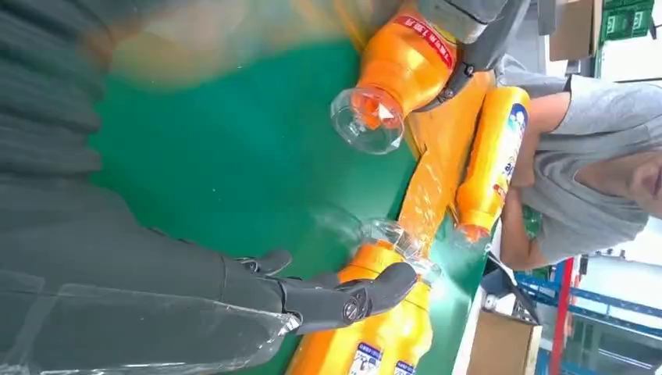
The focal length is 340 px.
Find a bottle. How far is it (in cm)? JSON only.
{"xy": [504, 113], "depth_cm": 56.0}
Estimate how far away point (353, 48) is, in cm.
32.2
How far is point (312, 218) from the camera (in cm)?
31.1
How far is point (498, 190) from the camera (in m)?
0.537
